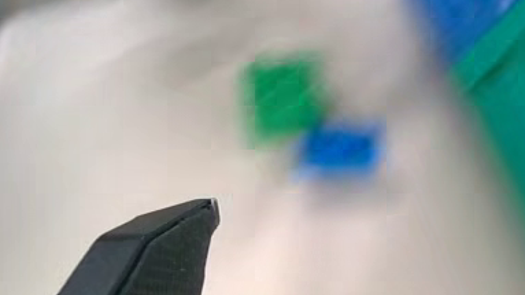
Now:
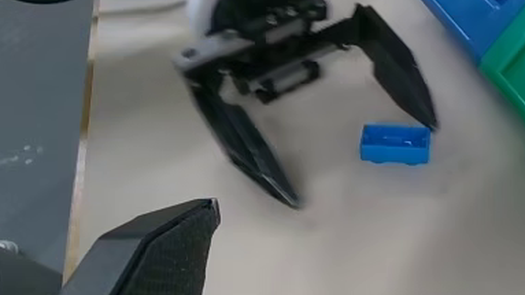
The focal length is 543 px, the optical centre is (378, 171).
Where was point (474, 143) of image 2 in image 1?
[436, 155]
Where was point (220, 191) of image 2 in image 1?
[133, 186]
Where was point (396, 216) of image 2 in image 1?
[336, 235]
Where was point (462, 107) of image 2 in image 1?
[427, 110]
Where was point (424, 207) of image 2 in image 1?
[368, 228]
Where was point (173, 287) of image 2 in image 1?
on the gripper
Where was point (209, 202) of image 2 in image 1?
on the gripper
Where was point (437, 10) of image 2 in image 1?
out of view
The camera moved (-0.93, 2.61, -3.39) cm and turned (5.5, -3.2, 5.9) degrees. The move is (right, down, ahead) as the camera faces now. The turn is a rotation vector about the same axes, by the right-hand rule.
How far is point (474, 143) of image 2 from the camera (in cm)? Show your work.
Match in image 1: (436, 155)
Lens distortion: small
Corrected for the turn = (436, 155) rotated by (-5.5, 3.2, -5.9) degrees = (468, 200)
Disparity in y = 200 − 143 = 57 px
Pixels from centre = 200 − 171 = 29 px
Depth = (focal length × move down − pixels from centre × move ahead) ÷ disparity = (543 × 2.61 − 29 × (-3.39)) ÷ 57 = (1417.23 − (-98.31)) ÷ 57 = 1515.54 ÷ 57 = 26.6 cm
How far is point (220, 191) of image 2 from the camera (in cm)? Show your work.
Match in image 1: (133, 186)
Lens distortion: small
Corrected for the turn = (133, 186) rotated by (-5.5, 3.2, -5.9) degrees = (172, 261)
Disparity in y = 261 − 191 = 70 px
Pixels from centre = 261 − 171 = 90 px
Depth = (focal length × move down − pixels from centre × move ahead) ÷ disparity = (543 × 2.61 − 90 × (-3.39)) ÷ 70 = (1417.23 − (-305.1)) ÷ 70 = 1722.33 ÷ 70 = 24.6 cm
